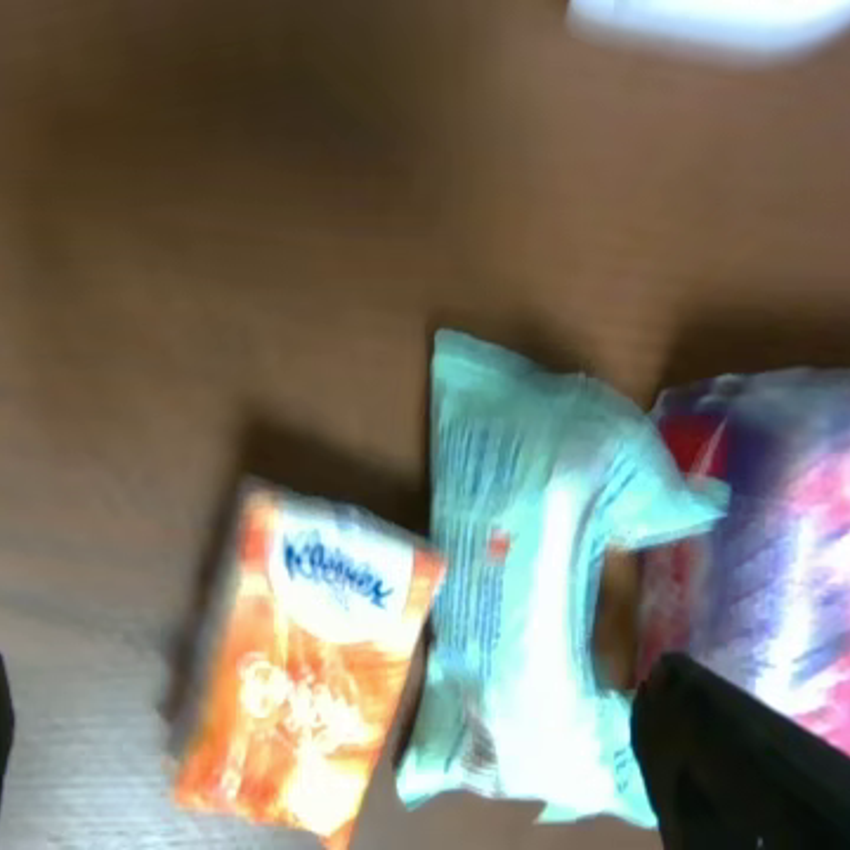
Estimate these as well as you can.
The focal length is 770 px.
would 0.09 m of forward travel leave the gripper short of the orange packet at [336, 577]
No
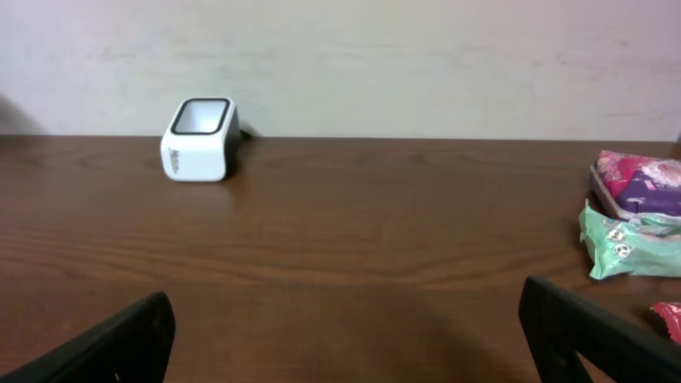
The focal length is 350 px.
would 0.077 m of forward travel leave the gripper short of the mint-green packet at [634, 249]
Yes
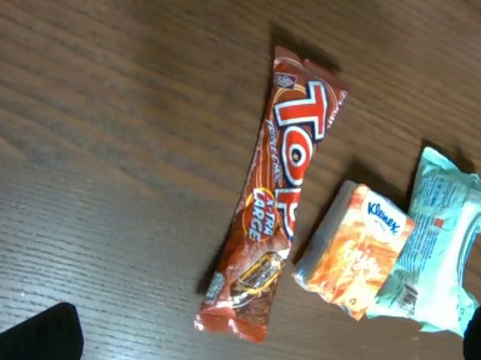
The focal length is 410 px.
would 0.36 m of forward travel leave the gripper short of the red snack packet at [307, 96]
No
